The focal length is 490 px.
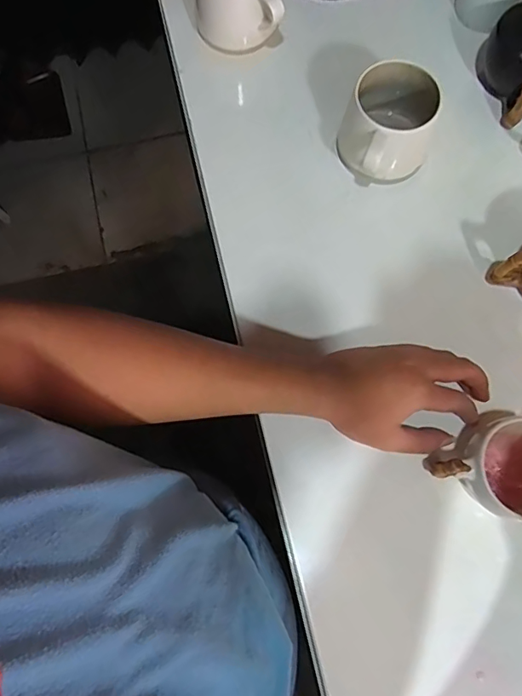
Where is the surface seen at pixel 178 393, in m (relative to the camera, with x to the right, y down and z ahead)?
(-0.059, 0.032, 0.352)

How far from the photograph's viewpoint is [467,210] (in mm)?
491

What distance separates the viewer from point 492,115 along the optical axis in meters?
0.53

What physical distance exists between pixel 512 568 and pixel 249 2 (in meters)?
0.58

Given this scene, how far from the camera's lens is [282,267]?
0.49 metres

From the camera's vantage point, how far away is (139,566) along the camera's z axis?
23.1 cm

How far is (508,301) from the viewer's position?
1.538 ft

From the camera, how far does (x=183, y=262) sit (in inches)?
55.01

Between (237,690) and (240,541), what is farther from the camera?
(240,541)

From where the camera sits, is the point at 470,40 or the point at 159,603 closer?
the point at 159,603

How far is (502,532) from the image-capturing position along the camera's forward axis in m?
0.41

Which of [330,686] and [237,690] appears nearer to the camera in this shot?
[237,690]

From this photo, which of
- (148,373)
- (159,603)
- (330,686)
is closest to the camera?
(159,603)

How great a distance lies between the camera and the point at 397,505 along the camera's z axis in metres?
0.42

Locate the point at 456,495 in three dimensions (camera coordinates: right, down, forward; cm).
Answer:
(16.7, 12.6, 41.5)

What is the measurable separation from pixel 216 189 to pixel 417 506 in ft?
1.21

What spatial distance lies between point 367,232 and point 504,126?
190mm

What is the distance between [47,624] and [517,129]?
58.4 cm

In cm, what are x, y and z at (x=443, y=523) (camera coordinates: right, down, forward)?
(15.6, 15.0, 41.5)

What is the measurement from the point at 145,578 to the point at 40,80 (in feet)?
6.31

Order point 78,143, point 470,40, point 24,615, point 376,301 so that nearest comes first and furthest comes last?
point 24,615 < point 376,301 < point 470,40 < point 78,143

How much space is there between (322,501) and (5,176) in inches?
62.44

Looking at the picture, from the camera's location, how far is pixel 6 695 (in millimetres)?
150
